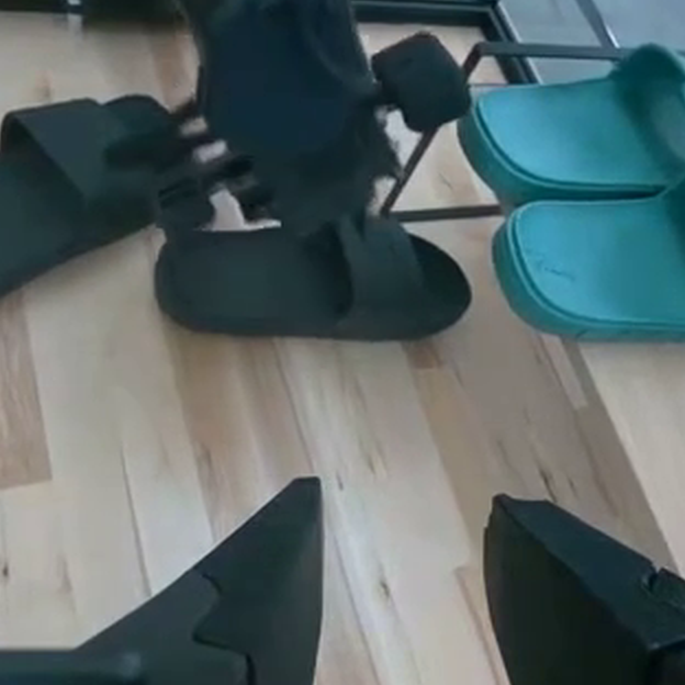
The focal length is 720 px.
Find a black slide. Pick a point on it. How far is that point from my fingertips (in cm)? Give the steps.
Where the fingertips would meet: pixel (406, 502), depth: about 10.9 cm
Black slide: pixel (42, 203), depth: about 48.3 cm
Ahead = object depth - fingertip depth = 48.3 - 10.9 = 37.4 cm
Right of the fingertips: about -21.0 cm
Down from the fingertips: about -13.9 cm
Straight-line distance = sqrt(ahead^2 + right^2 + down^2) = sqrt(37.4^2 + (-21.0)^2 + (-13.9)^2) = 45.1 cm
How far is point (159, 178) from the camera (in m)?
0.39
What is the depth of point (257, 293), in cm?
51.4
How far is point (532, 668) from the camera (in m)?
0.08
